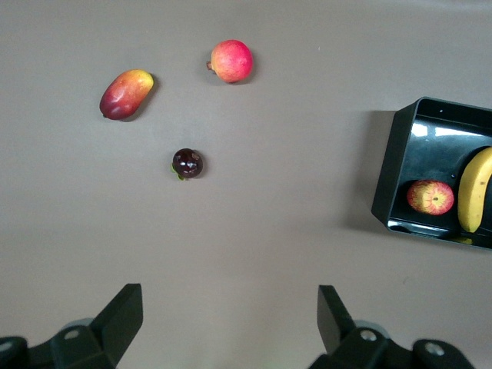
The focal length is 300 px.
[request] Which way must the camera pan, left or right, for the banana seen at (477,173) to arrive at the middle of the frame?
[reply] right
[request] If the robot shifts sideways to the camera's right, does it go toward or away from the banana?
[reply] toward
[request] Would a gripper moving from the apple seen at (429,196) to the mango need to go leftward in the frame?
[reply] yes
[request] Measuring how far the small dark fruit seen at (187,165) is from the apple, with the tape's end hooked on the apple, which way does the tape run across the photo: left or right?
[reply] left
